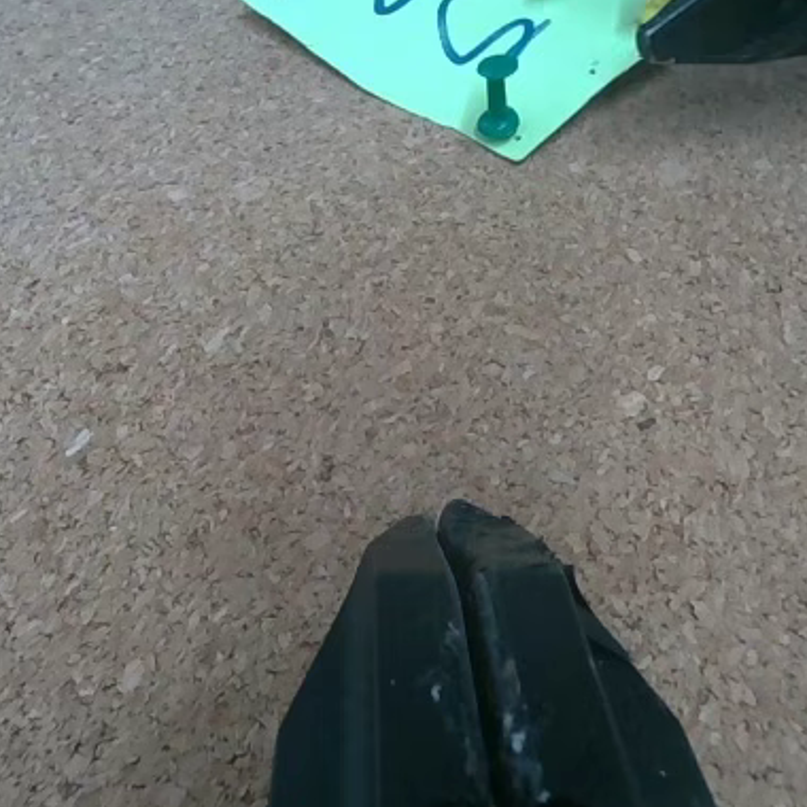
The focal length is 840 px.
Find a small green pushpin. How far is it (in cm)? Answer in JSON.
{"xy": [498, 124], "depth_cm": 15.4}
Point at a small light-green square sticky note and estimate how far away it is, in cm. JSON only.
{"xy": [408, 24], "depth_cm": 17.7}
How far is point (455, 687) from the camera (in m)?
0.06
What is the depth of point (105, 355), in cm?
12.8
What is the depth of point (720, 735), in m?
0.09
